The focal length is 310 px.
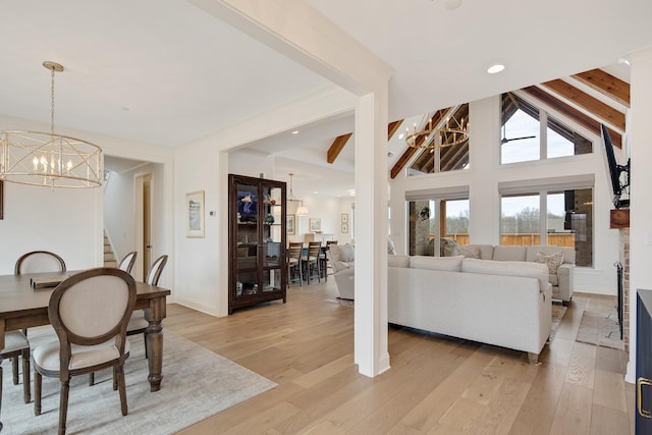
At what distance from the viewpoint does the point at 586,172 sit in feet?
20.3

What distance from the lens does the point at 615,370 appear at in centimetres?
274

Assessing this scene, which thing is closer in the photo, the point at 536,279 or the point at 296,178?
the point at 536,279

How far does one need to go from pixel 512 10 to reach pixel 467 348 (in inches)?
118

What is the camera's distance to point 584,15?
214 cm

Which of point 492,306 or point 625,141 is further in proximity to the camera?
point 625,141

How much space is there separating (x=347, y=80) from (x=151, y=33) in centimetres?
150

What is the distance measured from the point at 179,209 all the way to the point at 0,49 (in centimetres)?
309

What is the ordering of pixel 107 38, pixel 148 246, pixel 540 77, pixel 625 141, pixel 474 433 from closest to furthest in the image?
pixel 474 433
pixel 107 38
pixel 540 77
pixel 625 141
pixel 148 246

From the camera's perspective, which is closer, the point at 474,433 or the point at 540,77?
the point at 474,433

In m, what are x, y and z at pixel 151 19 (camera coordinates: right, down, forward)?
(-1.21, -1.37, 2.17)

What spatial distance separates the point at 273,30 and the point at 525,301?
3112 millimetres

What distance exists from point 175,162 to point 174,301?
2401 mm

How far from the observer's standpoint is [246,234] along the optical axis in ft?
16.3

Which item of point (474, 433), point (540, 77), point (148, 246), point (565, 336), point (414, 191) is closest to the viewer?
point (474, 433)

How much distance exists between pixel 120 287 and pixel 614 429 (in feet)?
10.7

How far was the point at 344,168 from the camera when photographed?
7789 millimetres

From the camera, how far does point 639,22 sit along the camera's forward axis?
221 cm

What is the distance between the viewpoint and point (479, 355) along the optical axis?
3.12m

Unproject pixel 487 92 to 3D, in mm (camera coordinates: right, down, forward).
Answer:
(1689, -1311, 3285)

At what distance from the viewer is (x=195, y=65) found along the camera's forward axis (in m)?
2.78

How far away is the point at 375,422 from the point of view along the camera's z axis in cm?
202

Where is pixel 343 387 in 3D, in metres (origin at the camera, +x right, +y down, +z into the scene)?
(0.14, 1.33, 2.46)
